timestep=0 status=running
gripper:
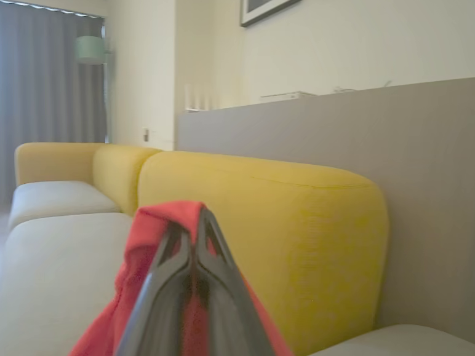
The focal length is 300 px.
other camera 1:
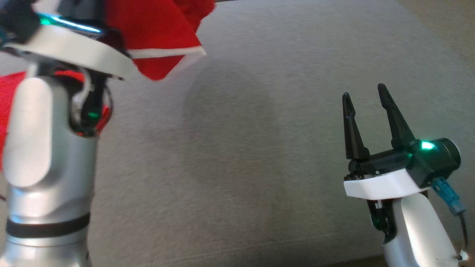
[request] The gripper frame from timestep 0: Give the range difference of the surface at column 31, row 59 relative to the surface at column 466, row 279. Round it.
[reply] 2.2 m.
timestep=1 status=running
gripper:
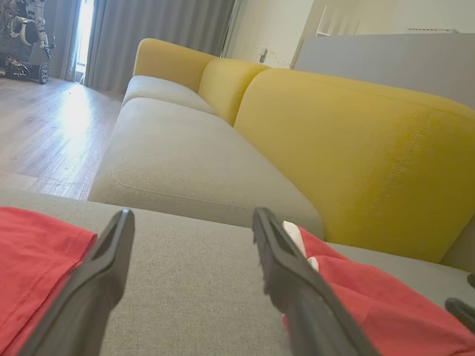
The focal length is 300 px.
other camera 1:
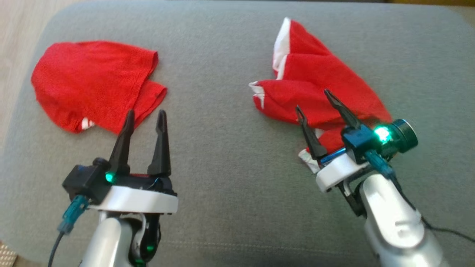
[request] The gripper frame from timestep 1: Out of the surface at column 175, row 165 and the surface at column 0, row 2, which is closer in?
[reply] The surface at column 175, row 165.
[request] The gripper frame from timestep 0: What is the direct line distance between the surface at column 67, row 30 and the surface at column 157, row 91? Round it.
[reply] 2.0 m.
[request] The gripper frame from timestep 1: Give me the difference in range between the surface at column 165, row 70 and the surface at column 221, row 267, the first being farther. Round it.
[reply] 2.4 m.
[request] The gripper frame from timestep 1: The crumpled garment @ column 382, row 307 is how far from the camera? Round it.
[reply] 0.3 m.
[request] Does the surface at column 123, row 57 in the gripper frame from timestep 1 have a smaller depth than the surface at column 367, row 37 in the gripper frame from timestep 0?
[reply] No.
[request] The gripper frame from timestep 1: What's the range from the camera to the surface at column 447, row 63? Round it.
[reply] 1.0 m.
